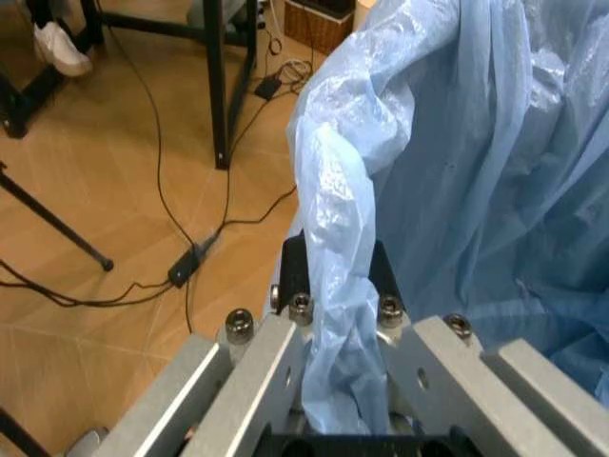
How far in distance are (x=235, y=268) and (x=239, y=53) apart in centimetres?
119.6

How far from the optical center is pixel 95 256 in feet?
3.116

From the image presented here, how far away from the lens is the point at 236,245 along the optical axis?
113.0 centimetres

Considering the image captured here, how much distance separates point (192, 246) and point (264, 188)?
1.188 ft

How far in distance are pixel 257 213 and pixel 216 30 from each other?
502 mm

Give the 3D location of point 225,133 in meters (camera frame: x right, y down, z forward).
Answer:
(-0.314, -0.293, 1.225)

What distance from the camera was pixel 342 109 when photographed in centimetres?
12.2

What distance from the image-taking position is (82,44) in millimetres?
1666

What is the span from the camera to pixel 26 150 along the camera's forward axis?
1263mm

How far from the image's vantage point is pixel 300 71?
1827 millimetres

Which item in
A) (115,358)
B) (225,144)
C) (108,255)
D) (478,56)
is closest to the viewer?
(478,56)

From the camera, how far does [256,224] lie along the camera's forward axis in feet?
3.915

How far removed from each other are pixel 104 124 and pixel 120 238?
56.8cm

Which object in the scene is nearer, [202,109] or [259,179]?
[259,179]

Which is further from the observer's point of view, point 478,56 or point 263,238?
point 263,238

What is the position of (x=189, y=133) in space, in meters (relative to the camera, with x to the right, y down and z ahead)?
(-0.533, -0.344, 1.435)

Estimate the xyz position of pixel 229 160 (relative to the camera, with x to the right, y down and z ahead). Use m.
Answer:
(-0.315, -0.229, 1.313)

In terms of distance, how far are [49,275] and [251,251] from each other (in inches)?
25.85

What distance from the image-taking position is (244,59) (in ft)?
5.957

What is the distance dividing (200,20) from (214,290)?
142.5 centimetres

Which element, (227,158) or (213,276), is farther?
(227,158)

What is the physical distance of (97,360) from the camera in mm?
871

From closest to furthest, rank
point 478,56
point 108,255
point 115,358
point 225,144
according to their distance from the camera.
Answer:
1. point 478,56
2. point 115,358
3. point 108,255
4. point 225,144
